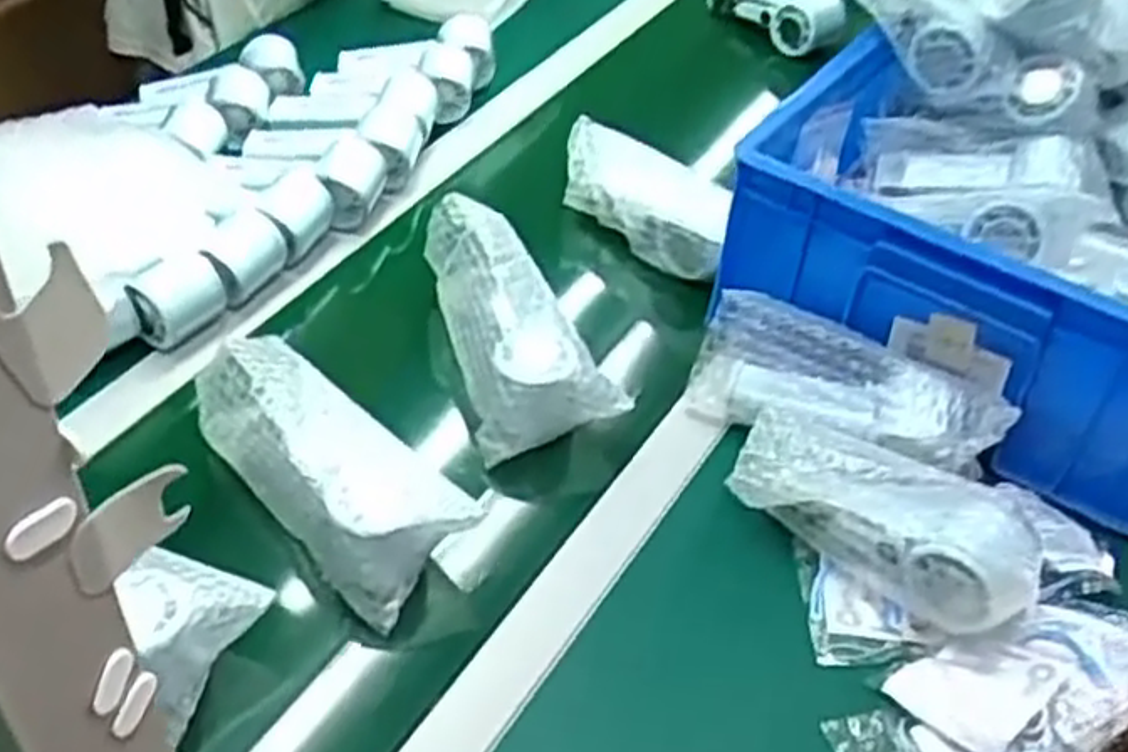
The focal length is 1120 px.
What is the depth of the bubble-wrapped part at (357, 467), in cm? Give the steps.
Endpoints: (197, 376), (424, 564)
Physical size ≈ 19.0 cm
Apparent size = √((424 - 197)² + (564 - 376)²) = 295 px
Distance from the camera = focal length · physical size / apparent size = 1120 · 19.0 / 295 = 72.1 cm
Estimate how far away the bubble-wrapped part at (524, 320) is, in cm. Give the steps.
Endpoints: (451, 193), (554, 440)
Physical size ≈ 19.3 cm
Apparent size = √((554 - 451)² + (440 - 193)²) = 268 px
Distance from the camera = focal length · physical size / apparent size = 1120 · 19.3 / 268 = 80.7 cm
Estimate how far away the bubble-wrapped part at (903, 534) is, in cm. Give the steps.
Endpoints: (742, 448), (1038, 596)
Physical size ≈ 20.1 cm
Apparent size = √((1038 - 742)² + (596 - 448)²) = 331 px
Distance from the camera = focal length · physical size / apparent size = 1120 · 20.1 / 331 = 68.0 cm
